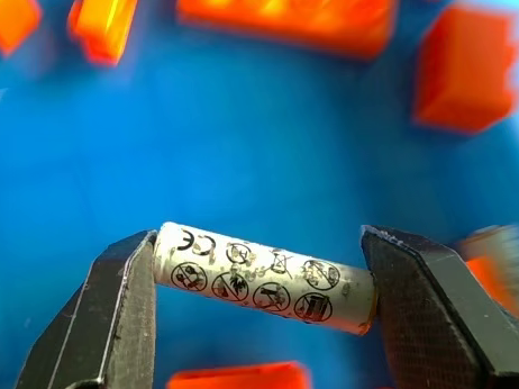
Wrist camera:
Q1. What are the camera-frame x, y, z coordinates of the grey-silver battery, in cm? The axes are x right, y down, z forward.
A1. (1.4, 1.6, 9.5)

